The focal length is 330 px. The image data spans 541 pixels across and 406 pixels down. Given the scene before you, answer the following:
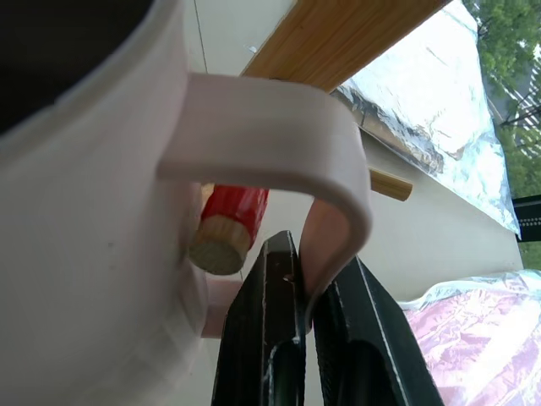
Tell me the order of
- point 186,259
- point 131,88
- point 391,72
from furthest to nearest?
1. point 391,72
2. point 186,259
3. point 131,88

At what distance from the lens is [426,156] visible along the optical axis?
1.044ft

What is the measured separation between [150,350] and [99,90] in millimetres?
63

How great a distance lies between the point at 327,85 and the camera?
7.7 cm

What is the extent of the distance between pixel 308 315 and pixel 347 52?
5.7 centimetres

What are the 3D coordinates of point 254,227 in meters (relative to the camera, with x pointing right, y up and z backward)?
(-0.003, -0.005, -0.072)

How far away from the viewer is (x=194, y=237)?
2.96 inches

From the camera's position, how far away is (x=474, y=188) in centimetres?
36.0

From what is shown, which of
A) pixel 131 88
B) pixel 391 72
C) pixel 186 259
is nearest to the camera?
pixel 131 88

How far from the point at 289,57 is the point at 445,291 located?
30.2 centimetres

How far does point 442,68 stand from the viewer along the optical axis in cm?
34.7

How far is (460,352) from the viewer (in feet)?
0.935

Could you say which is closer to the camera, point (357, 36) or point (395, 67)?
point (357, 36)

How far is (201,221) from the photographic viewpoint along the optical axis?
2.90 inches

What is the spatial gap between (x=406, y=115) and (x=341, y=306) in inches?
11.42

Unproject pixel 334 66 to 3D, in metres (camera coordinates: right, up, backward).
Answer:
(0.015, 0.031, -0.075)

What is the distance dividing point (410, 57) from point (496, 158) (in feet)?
0.531

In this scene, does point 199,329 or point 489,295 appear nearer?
point 199,329

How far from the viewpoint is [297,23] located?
0.243 ft

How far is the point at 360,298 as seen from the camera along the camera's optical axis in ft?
0.211

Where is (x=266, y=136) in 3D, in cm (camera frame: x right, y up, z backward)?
(0.0, 1.1, -5.6)

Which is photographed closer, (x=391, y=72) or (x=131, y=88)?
(x=131, y=88)

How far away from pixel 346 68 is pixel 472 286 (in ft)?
1.077
